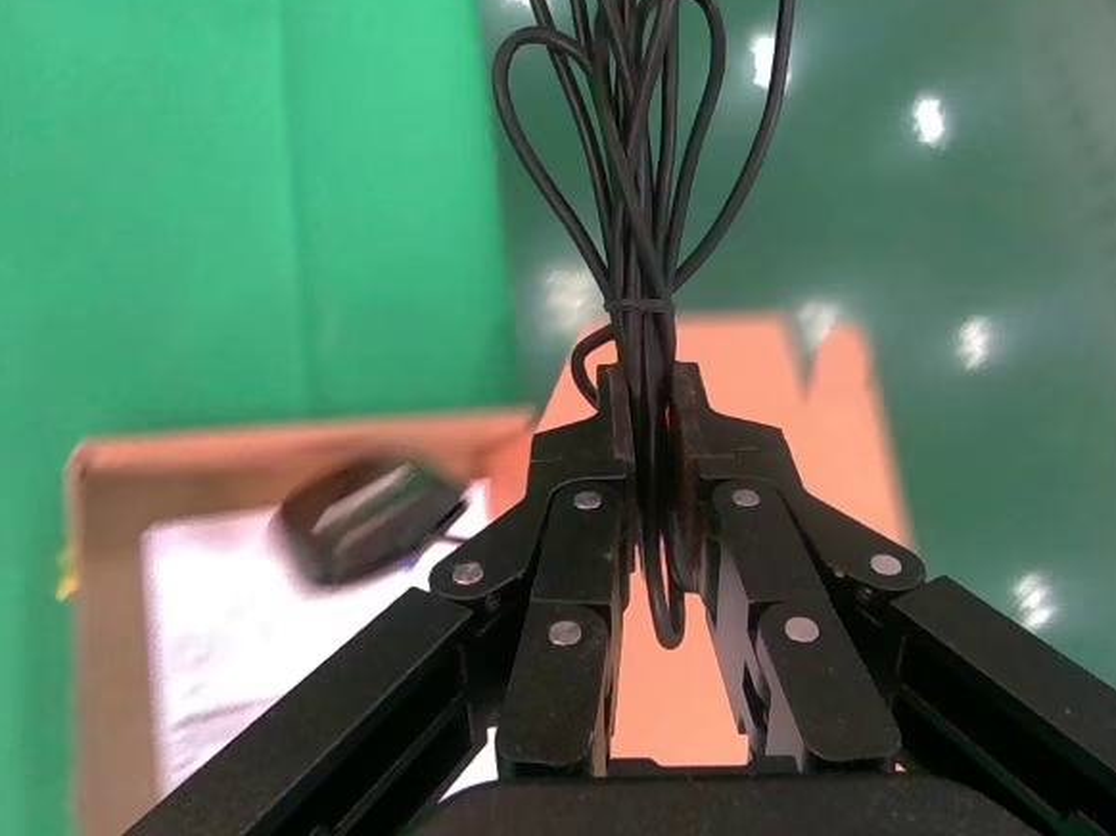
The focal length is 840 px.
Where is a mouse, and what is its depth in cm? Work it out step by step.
Pixel: (357, 520)
Edges: (291, 550), (445, 481)
Size in the image = sqrt((445 - 291)**2 + (550 - 481)**2) = 169 px
Physical size ~ 6.5 cm
Depth = focal length * physical size / size in the image = 840 * 6.5 / 169 = 32.3 cm
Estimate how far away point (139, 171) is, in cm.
34.0
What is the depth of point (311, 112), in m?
0.39
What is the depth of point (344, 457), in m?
0.35
